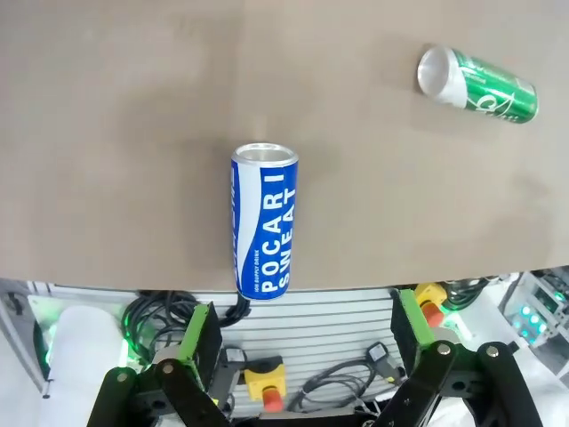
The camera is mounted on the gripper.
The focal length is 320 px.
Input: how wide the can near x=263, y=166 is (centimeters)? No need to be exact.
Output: 5 centimeters.
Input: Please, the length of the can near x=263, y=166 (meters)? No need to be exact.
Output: 0.14 meters.
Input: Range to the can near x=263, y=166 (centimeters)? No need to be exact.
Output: 22 centimeters.
